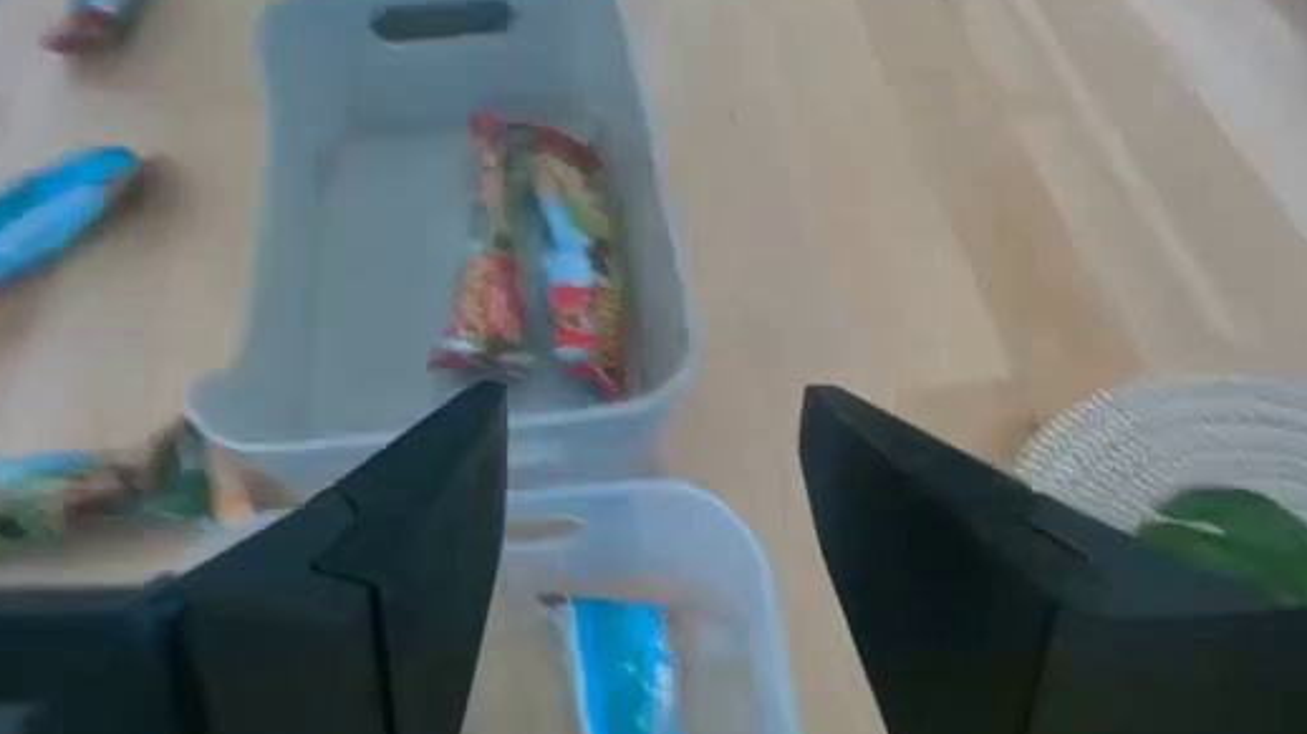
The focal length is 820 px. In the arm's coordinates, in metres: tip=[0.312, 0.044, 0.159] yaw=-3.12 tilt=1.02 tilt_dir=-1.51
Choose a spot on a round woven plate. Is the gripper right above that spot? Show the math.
Round woven plate: pixel (1156, 437)
Where the gripper would land: (656, 690)
Offset right in the image ≈ 0.174 m
Offset up in the image ≈ 0.080 m
Image right, in the arm's axes = (cos(yaw), sin(yaw)) = (cos(-3.12), sin(-3.12)) = (-1.000, -0.022)
Image up, in the arm's axes = (-sin(yaw), cos(yaw)) = (0.022, -1.000)
Move = offset right × image right + offset up × image up = 0.174 × (-1.000, -0.022) + 0.080 × (0.022, -1.000) = (-0.172, -0.084) m
Target = tip + move = (0.312, 0.044) + (-0.172, -0.084) = (0.140, -0.040) m
Distance to move = √((-0.172)² + (-0.084)²) = 0.191 m
Lined up (within 0.02 m)? 0.191 ≥ 0.02, so no
